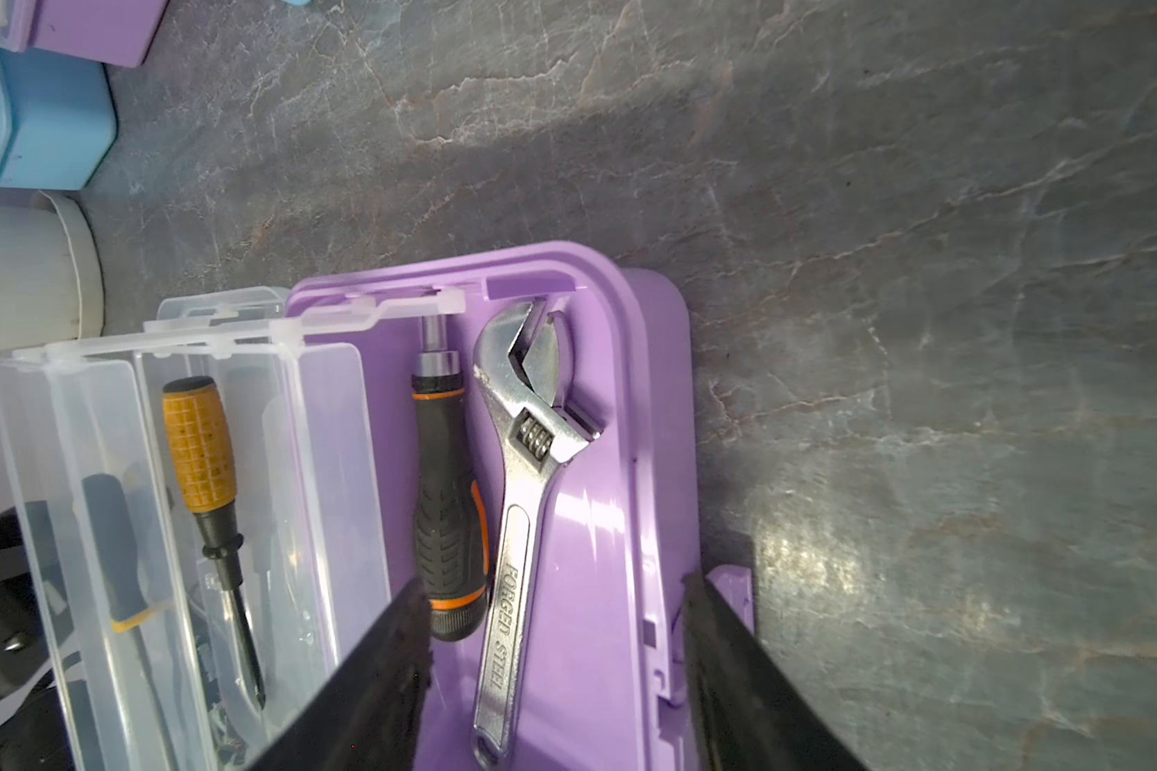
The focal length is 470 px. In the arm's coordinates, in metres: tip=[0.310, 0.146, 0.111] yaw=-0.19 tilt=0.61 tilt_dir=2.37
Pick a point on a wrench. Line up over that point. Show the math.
Wrench: at (517, 458)
Spot straight below the gripper: (642, 504)
Error right in the picture ≈ -0.066 m
Error up in the picture ≈ -0.009 m (as if seen from straight overhead; perspective puts the point's pixel above the landing spot)
Picture right, in the arm's axes = (cos(yaw), sin(yaw)) = (cos(-0.19), sin(-0.19)) = (0.982, -0.189)
Picture up, in the arm's axes = (-sin(yaw), cos(yaw)) = (0.189, 0.982)
Move = error right * picture right + error up * picture up = -0.066 * (0.982, -0.189) + (-0.009) * (0.189, 0.982) = (-0.067, 0.004) m
Goal = tip + move = (0.310, 0.146) + (-0.067, 0.004) = (0.243, 0.150) m
Length of the move = sqrt((-0.067)^2 + 0.004^2) = 0.067 m
Lined up to begin with (within 0.02 m)? 0.067 >= 0.02, so no
